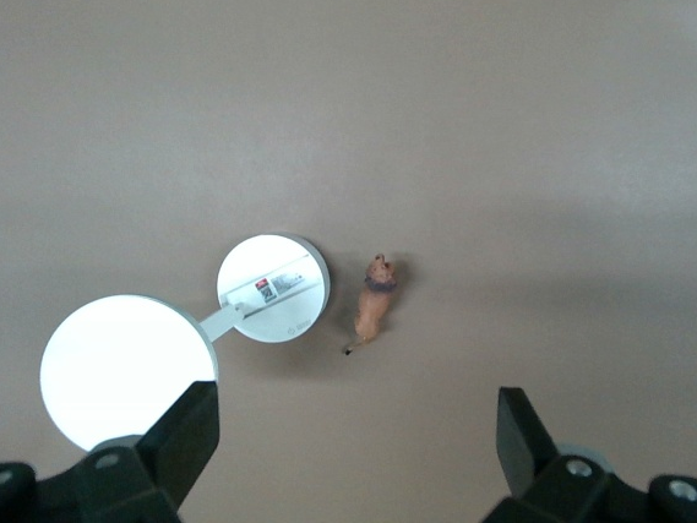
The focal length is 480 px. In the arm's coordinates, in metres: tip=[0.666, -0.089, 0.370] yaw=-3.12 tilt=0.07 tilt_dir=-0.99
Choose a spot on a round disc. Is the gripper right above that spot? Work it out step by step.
Round disc: at (121, 358)
Going straight down, the gripper lands at: (391, 288)
Error right in the picture ≈ -0.183 m
Error up in the picture ≈ -0.024 m
Picture right, in the arm's axes = (cos(yaw), sin(yaw)) = (cos(-3.12), sin(-3.12)) = (-1.000, -0.022)
Picture up, in the arm's axes = (-sin(yaw), cos(yaw)) = (0.022, -1.000)
Move = error right × picture right + error up × picture up = -0.183 × (-1.000, -0.022) + (-0.024) × (0.022, -1.000) = (0.182, 0.028) m
Goal = tip + move = (0.666, -0.089) + (0.182, 0.028) = (0.848, -0.061) m
Length of the move = √(0.182² + 0.028²) = 0.184 m
Lined up (within 0.02 m)? 0.184 ≥ 0.02, so no
